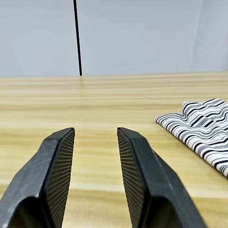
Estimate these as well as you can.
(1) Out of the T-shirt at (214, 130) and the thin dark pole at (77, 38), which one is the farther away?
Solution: The thin dark pole.
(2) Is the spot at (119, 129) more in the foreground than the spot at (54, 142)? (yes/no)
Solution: No.
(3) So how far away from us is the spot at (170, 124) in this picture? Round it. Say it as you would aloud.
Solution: Twenty-seven centimetres.
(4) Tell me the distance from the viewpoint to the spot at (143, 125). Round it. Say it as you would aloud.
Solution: Twenty-nine centimetres.
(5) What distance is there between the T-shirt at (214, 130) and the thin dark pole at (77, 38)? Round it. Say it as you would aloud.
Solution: Ninety-six centimetres.
